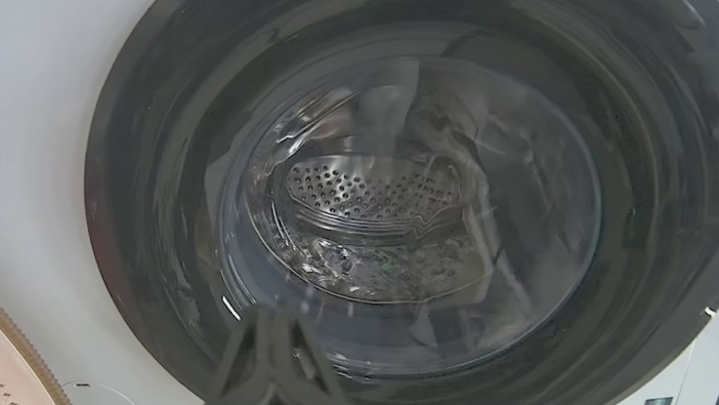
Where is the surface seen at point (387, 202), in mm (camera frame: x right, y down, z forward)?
(22, 0, 434)

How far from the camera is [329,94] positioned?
365 mm

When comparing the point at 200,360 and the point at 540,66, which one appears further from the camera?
the point at 200,360

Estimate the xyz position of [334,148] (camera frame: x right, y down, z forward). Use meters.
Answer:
(-0.022, -0.043, 0.405)

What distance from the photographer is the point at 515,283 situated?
0.455 meters

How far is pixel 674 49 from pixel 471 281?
233mm

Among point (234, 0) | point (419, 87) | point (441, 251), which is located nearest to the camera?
point (234, 0)

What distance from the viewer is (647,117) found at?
342mm

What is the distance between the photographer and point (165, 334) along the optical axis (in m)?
0.426

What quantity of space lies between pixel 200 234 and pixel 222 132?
9.3cm

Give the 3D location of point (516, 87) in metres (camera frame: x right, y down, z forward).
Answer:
(0.101, -0.075, 0.354)

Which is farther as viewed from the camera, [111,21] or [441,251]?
[441,251]

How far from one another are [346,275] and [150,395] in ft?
0.906

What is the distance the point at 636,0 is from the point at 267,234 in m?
0.300

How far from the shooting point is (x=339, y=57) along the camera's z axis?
33.9 centimetres

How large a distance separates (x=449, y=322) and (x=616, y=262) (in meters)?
0.147

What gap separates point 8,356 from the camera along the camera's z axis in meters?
0.379

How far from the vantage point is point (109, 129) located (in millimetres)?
332

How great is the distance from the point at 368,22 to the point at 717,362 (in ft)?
1.469

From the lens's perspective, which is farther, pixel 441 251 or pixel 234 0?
pixel 441 251

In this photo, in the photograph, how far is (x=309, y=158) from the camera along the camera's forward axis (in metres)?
0.407

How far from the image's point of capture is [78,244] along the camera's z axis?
1.352 ft

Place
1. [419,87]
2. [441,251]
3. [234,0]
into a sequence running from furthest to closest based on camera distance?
[441,251] > [419,87] > [234,0]
